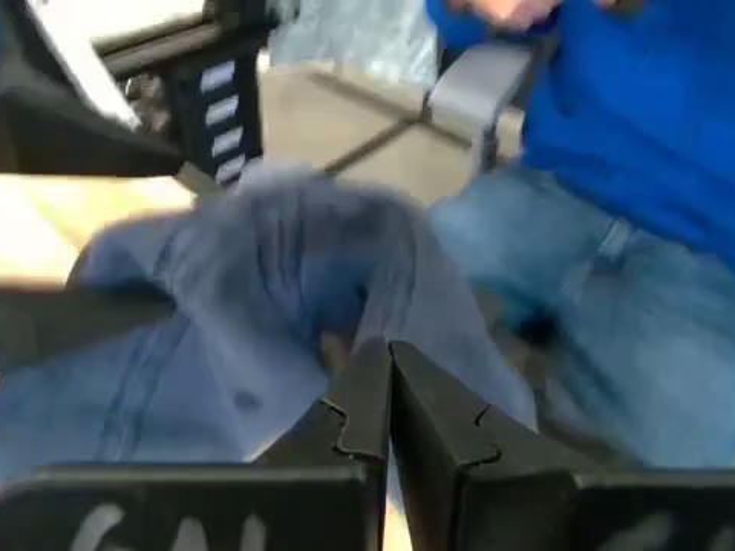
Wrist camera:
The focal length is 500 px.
The point at <325, 149> lies at roughly 189.4 centimeters from the camera.
In this image, the depth of the point at <524, 225> is roughly 63.9 centimeters.
The z-distance from the camera to the point at <339, 120> is 206.6 centimeters.
